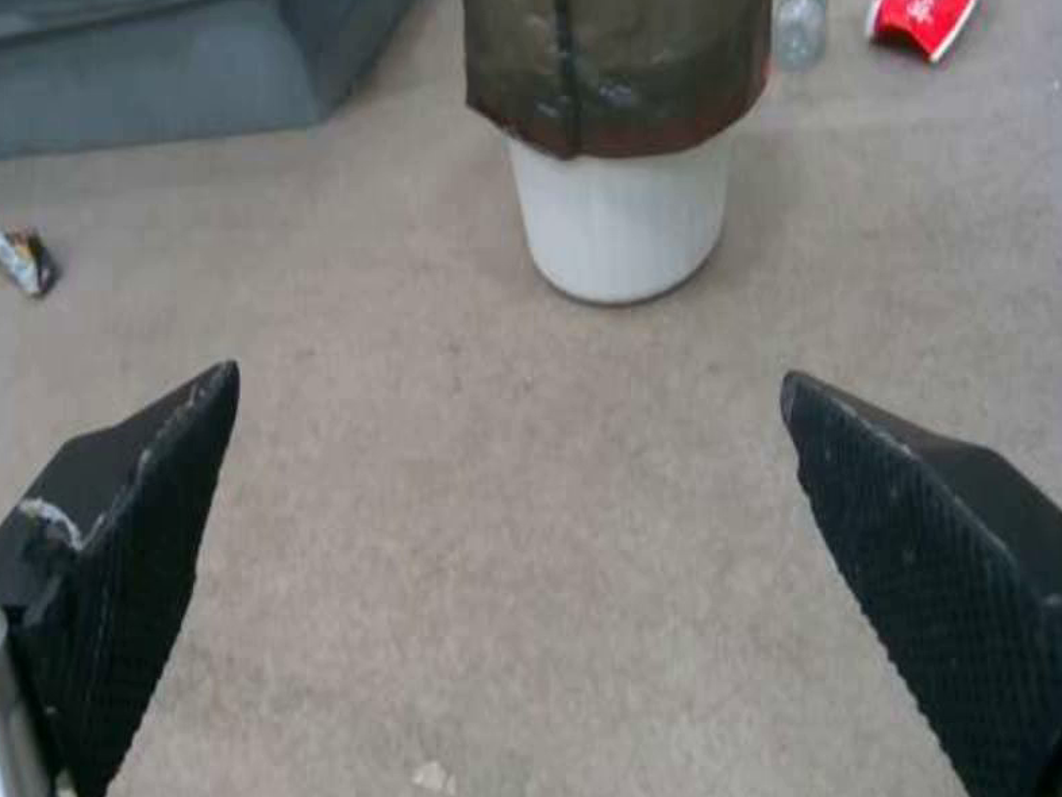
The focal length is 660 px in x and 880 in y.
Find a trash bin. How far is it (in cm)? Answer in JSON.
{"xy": [614, 14], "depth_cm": 46.5}
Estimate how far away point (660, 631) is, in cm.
42.9
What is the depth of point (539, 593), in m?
0.466
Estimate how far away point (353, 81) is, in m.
1.099
